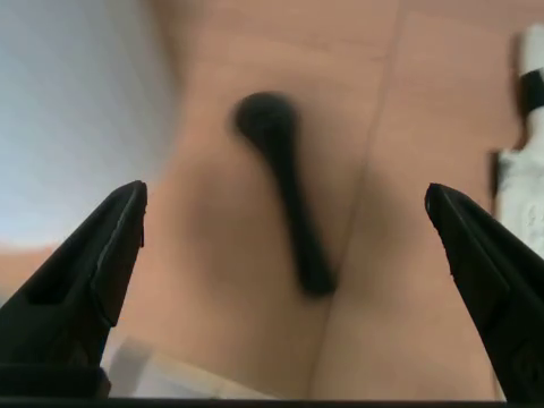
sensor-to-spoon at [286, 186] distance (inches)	8.8
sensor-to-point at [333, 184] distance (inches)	9.2
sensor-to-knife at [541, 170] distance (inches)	9.2
